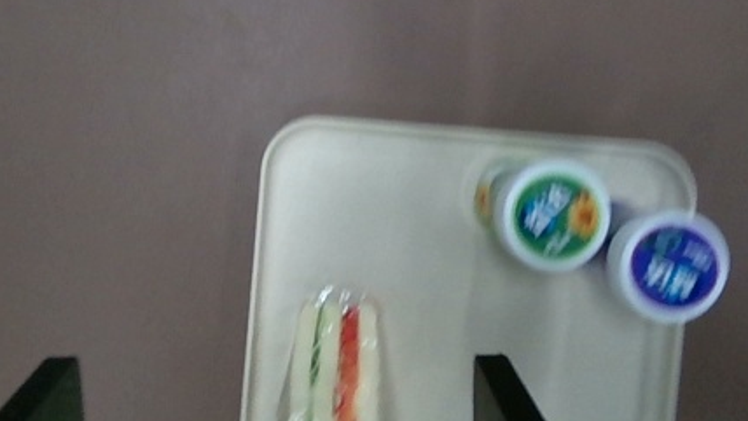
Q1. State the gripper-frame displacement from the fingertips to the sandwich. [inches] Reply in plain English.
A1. The TCP reaches the sandwich after a tool-frame translation of 0.6 in right, 5.2 in down and 7.9 in forward.

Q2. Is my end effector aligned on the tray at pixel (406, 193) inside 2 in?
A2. No.

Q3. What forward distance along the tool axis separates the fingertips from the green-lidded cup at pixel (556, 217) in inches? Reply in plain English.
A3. Along the tool axis, the green-lidded cup at pixel (556, 217) sits beyond the tool tip by 7.3 in.

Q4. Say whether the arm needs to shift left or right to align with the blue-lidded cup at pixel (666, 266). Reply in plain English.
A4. Relative to the end effector, the blue-lidded cup at pixel (666, 266) falls on the right.

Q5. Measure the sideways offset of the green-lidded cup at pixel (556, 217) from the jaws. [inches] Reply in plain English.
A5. The off-center distance of the green-lidded cup at pixel (556, 217) from the gripper centerline is 4.9 in right.

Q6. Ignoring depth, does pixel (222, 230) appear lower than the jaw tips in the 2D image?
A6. No.

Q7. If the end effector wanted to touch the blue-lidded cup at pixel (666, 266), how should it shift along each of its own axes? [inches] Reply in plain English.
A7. Using the gripper's own axes, the move from the fingertips to the blue-lidded cup at pixel (666, 266) is 7.1 in right, 1.5 in down and 7.1 in forward.

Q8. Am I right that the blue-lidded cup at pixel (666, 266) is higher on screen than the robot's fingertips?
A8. Yes.

